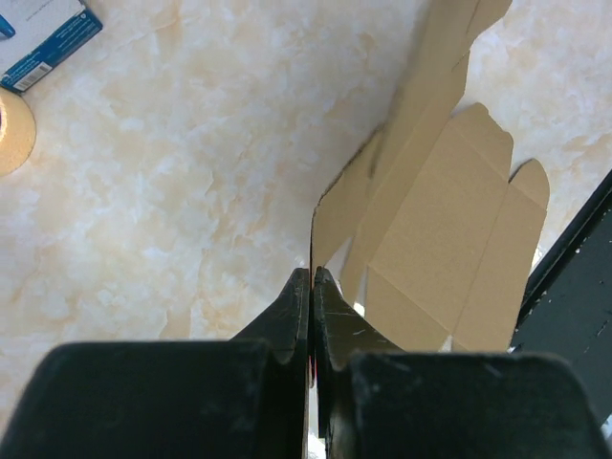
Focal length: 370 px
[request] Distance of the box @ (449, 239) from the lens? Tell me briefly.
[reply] That's 35.4 cm.
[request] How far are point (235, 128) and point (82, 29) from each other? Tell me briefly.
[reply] They're about 18.3 cm apart.
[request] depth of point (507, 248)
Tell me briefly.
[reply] It's about 36.2 cm away.
